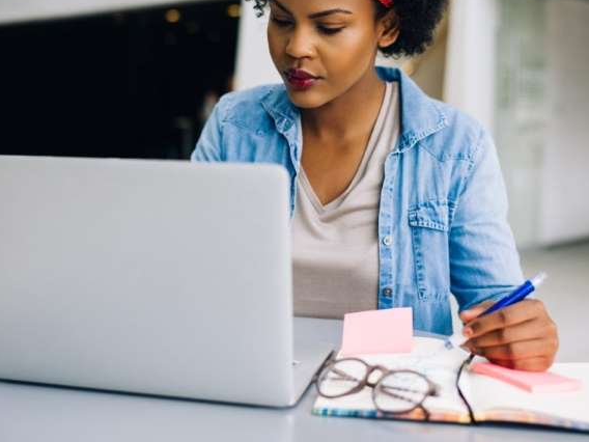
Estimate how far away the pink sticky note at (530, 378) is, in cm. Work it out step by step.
Opposite edges: (469, 369), (578, 387)
Actual size ≈ 14.5 cm
Size in the image = √((578 - 469)² + (387 - 369)²) = 110 px
Focal length ≈ 730 px
Depth = focal length × actual size / size in the image = 730 × 14.5 / 110 = 96.2 cm
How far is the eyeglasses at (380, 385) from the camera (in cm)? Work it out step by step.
Opposite edges: (322, 371), (437, 395)
Actual size ≈ 15.3 cm
Size in the image = √((437 - 322)² + (395 - 371)²) = 117 px
Depth = focal length × actual size / size in the image = 730 × 15.3 / 117 = 95.5 cm
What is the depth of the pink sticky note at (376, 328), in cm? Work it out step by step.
Opposite edges: (341, 336), (413, 331)
Actual size ≈ 10.6 cm
Size in the image = √((413 - 341)² + (336 - 331)²) = 72 px
Depth = focal length × actual size / size in the image = 730 × 10.6 / 72 = 107.5 cm
